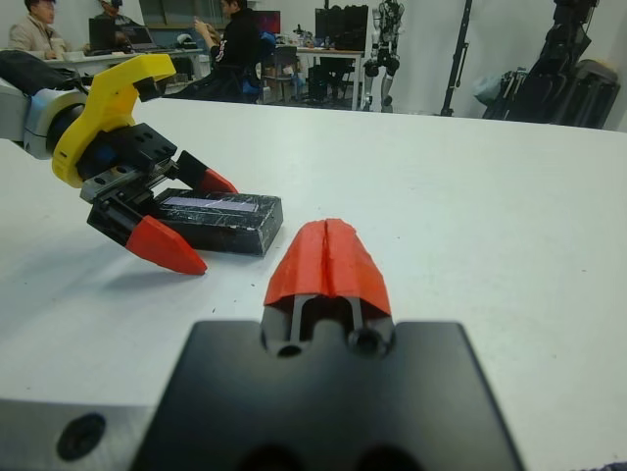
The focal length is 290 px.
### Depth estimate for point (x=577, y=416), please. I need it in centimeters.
13.8 cm

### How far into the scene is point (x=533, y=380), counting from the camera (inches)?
6.0 in

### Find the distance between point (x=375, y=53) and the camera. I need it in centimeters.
237.2 cm

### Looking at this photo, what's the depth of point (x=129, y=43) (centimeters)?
231.6 cm

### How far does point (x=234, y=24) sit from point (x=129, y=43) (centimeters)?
96.7 cm

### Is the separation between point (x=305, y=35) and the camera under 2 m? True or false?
false

